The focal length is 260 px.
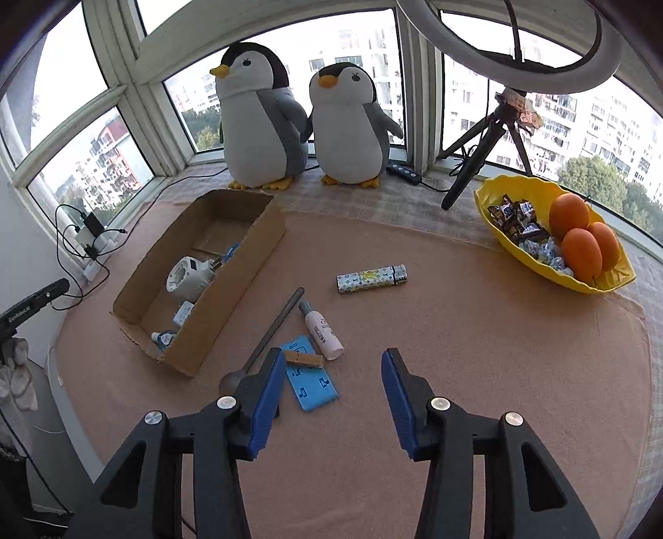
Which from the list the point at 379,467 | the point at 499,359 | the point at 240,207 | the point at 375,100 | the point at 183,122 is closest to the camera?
the point at 379,467

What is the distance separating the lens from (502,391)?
200 millimetres

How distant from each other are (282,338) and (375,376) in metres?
0.108

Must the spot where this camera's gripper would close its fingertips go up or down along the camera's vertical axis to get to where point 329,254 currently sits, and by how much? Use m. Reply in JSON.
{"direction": "up", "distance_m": 0.081}

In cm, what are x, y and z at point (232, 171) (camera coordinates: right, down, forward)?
(-20.4, -23.7, 45.5)

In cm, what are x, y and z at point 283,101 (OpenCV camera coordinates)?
(-8.3, -31.5, 34.1)

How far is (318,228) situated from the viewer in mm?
365

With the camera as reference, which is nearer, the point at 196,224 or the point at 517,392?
the point at 517,392

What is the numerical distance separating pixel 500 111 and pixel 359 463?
438 millimetres

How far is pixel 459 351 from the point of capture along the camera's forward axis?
9.21 inches

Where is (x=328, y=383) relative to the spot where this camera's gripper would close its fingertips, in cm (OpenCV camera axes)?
(-0.5, 5.5, 10.5)

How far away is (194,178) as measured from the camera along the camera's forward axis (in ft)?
1.907

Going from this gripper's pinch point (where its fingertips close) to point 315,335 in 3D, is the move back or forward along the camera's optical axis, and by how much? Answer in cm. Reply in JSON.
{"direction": "forward", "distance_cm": 12.6}

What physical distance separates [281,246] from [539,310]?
1.174 feet

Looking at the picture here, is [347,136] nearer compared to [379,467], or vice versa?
[379,467]

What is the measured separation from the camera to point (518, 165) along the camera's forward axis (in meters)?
0.341

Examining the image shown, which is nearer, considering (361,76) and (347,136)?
(361,76)

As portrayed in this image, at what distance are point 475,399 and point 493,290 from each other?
0.134 metres

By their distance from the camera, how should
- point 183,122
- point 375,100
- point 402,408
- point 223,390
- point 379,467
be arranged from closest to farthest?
point 402,408
point 379,467
point 223,390
point 375,100
point 183,122

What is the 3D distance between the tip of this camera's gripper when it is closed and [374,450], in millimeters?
134

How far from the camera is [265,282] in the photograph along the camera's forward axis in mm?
325

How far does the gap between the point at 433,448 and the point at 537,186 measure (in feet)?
1.431

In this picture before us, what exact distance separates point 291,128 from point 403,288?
337 mm

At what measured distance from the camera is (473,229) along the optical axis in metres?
0.322

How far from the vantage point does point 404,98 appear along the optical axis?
0.337m

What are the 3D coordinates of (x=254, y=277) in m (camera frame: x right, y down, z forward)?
(-0.105, -0.014, 0.333)

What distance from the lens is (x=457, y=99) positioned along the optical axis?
0.302 meters
